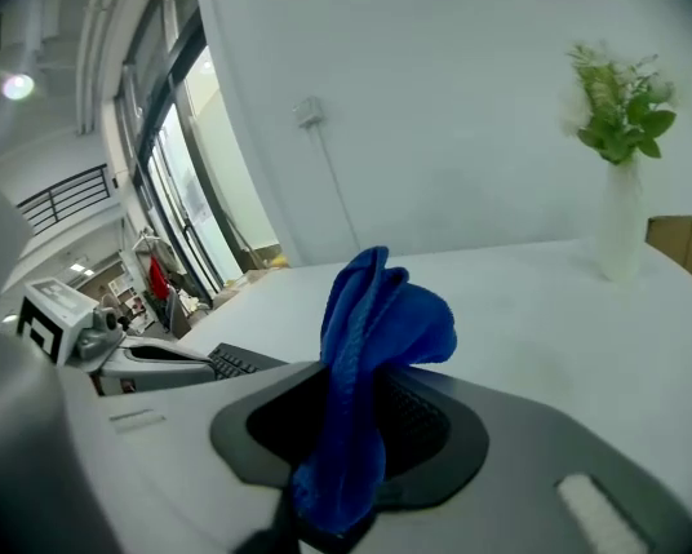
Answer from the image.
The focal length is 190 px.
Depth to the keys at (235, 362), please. 0.290 m.
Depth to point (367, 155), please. 0.525 m.
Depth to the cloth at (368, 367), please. 0.095 m.
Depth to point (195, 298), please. 2.681 m.
